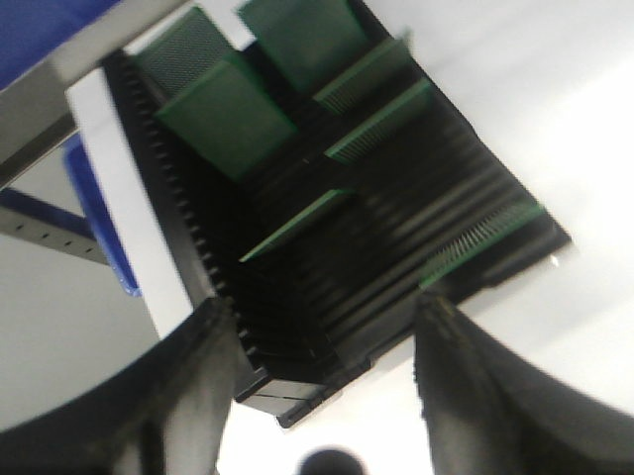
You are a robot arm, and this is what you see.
Q: closest to cam between the surface at (47, 325) and the surface at (353, 33)? Answer in JSON.
A: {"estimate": "surface at (353, 33)"}
Q: From where this photo was taken, how far away is the surface at (204, 361)? Measure in centimeters. Answer in JSON.
A: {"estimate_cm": 9.5}
Q: I need to know which of the surface at (409, 146) and the surface at (296, 91) is farther from the camera. Answer in JSON.
A: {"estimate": "surface at (296, 91)"}
Q: What is the depth value of the surface at (579, 81)? Measure in centimeters. Answer in JSON.
A: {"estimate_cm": 31.3}
Q: What distance separates the surface at (206, 112) from the camera? Measure in centimeters. Answer in JSON.
A: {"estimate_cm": 31.0}
